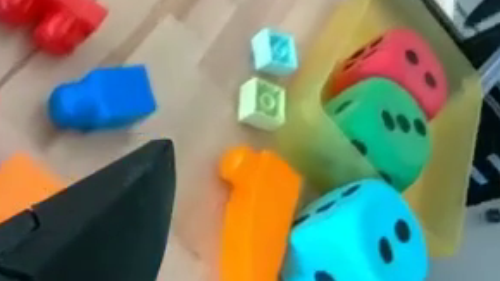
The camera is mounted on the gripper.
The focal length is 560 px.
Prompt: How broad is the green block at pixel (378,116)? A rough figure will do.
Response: 8 centimetres.

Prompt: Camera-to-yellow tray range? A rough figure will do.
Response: 68 centimetres.

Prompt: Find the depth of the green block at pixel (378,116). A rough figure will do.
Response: 44 centimetres.

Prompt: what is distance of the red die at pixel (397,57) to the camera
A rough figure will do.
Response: 50 centimetres.

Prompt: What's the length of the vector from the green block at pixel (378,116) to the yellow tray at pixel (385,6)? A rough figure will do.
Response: 27 centimetres.

